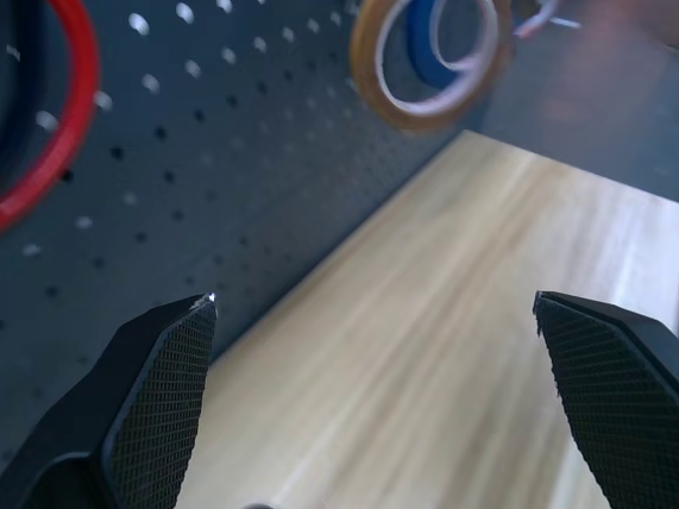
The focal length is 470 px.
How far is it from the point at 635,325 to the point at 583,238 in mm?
446

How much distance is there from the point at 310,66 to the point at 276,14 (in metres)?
0.046

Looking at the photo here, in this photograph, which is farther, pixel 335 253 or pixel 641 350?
pixel 335 253

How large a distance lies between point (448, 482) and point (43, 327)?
0.794 feet

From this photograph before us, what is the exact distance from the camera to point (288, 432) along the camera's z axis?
30.3 centimetres

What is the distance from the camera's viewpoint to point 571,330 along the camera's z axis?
9.1 centimetres

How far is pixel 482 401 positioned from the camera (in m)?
0.330

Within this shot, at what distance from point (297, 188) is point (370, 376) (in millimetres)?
146

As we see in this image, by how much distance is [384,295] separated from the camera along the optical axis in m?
0.397

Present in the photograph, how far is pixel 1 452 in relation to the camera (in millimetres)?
219

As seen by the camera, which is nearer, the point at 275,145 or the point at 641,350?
the point at 641,350

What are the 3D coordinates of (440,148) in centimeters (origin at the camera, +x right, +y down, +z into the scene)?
(12.3, -12.9, 57.3)

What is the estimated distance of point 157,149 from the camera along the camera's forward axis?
21.2 centimetres

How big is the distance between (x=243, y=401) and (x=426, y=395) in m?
0.128

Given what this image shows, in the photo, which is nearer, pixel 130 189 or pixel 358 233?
pixel 130 189

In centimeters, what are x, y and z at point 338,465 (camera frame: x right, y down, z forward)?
(-0.1, 13.2, 29.0)

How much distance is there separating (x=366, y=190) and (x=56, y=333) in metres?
0.295

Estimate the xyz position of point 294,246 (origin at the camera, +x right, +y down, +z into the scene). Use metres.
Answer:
(-0.036, -0.006, 0.371)

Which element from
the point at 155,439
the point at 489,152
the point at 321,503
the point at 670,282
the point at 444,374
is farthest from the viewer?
the point at 489,152

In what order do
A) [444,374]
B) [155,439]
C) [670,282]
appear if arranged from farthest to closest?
[670,282], [444,374], [155,439]

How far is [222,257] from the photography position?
0.298 meters

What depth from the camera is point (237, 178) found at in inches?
10.75

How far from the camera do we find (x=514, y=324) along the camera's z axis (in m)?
0.383
